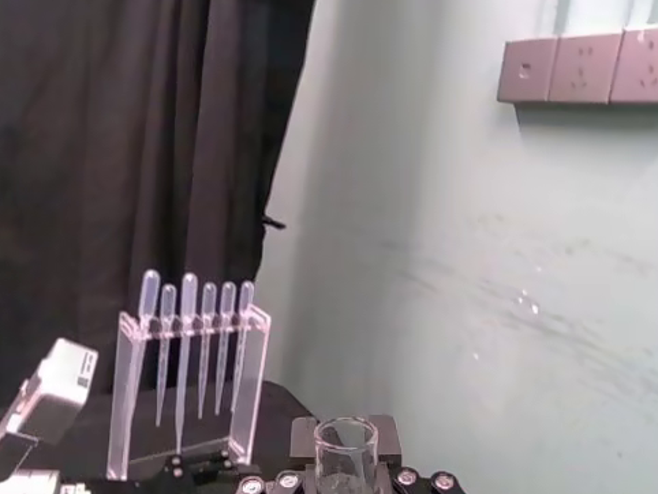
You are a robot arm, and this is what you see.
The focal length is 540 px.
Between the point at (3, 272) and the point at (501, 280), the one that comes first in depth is the point at (501, 280).
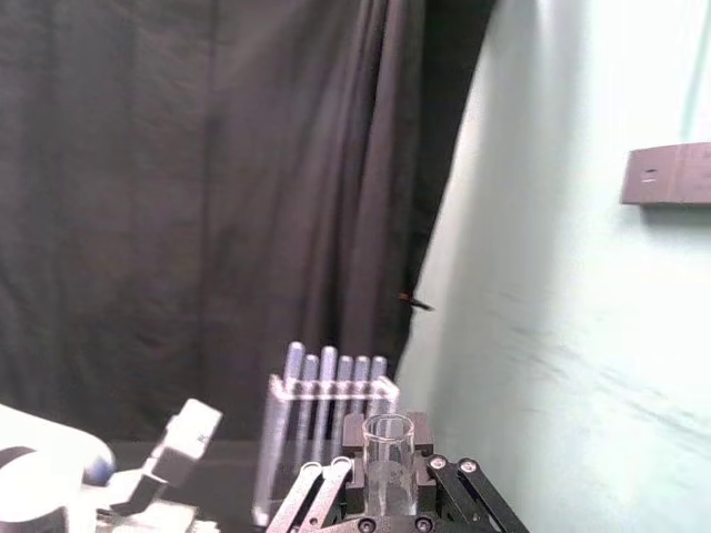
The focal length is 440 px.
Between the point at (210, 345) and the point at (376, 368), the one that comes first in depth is the point at (376, 368).
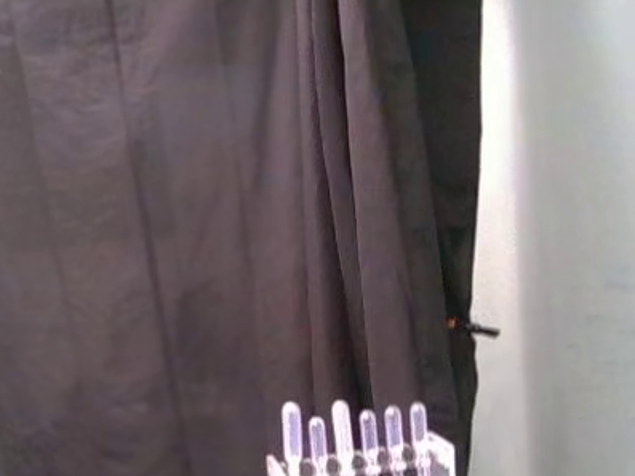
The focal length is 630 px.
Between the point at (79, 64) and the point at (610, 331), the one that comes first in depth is the point at (610, 331).
